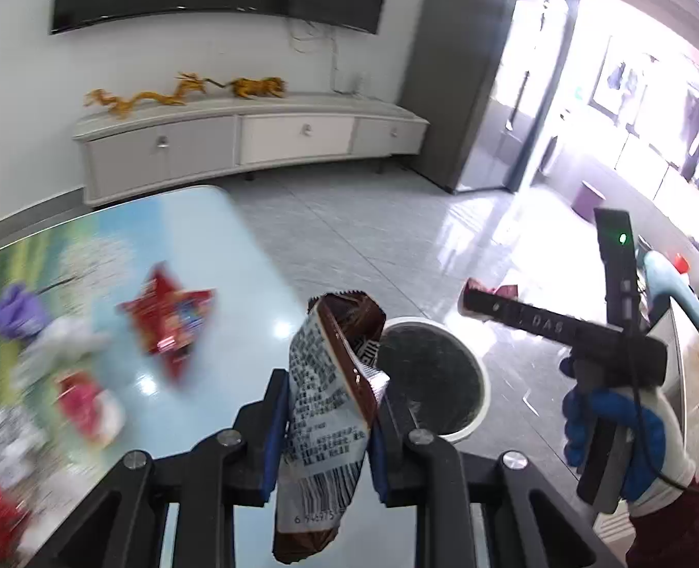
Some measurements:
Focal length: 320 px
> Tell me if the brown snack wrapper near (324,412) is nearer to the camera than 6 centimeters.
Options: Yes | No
No
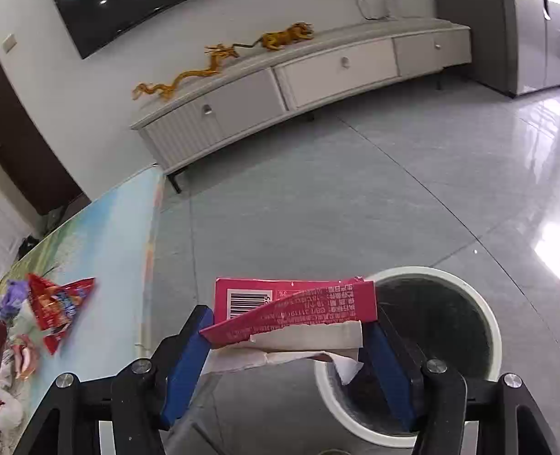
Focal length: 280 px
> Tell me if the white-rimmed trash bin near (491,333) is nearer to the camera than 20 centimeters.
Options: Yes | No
No
